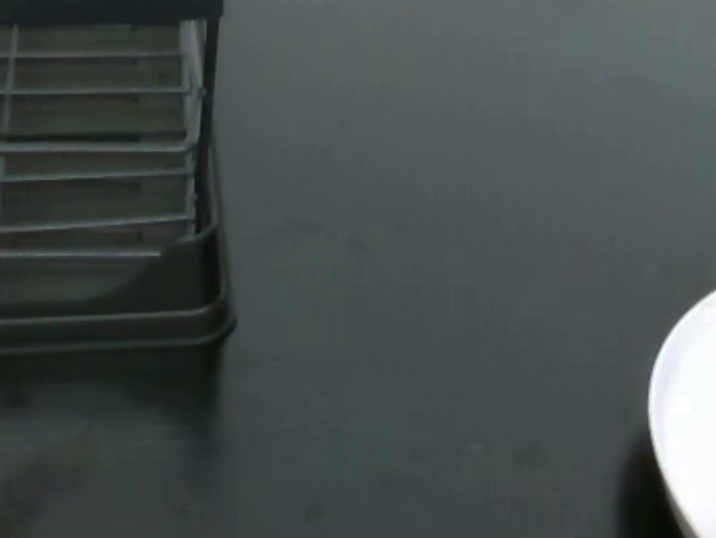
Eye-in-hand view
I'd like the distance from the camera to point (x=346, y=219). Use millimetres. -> 507 mm
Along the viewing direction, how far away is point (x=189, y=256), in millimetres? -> 442 mm
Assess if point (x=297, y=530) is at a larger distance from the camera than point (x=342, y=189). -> No
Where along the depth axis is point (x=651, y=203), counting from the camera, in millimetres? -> 539 mm
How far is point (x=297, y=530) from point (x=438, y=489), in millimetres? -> 50 mm
